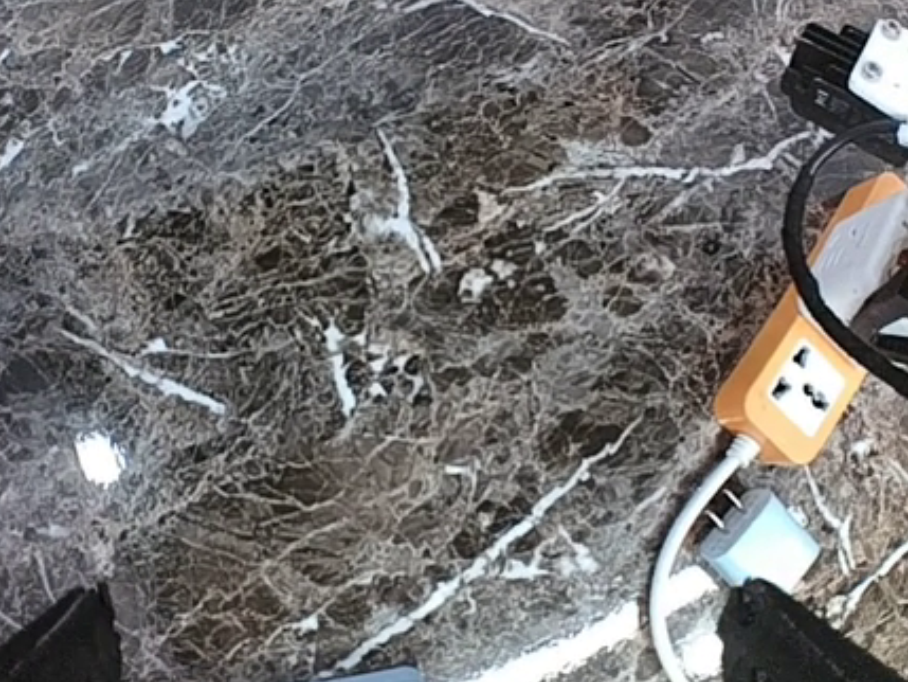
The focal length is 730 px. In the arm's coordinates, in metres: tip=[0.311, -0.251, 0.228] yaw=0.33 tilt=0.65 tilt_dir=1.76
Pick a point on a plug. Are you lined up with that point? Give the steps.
Plug: at (756, 541)
Going straight down, the gripper lands at: (375, 492)
Gap right in the picture ≈ 0.167 m
Gap up in the picture ≈ -0.032 m
Picture right, in the arm's axes = (cos(yaw), sin(yaw)) = (cos(0.33), sin(0.33)) = (0.946, 0.324)
Picture up, in the arm's axes = (-sin(yaw), cos(yaw)) = (-0.324, 0.946)
Move = gap right × picture right + gap up × picture up = 0.167 × (0.946, 0.324) + (-0.032) × (-0.324, 0.946) = (0.168, 0.024) m
Goal = tip + move = (0.311, -0.251) + (0.168, 0.024) = (0.479, -0.227) m
Length of the move = √(0.168² + 0.024²) = 0.170 m
Lined up (within 0.02 m)? 0.170 ≥ 0.02, so no
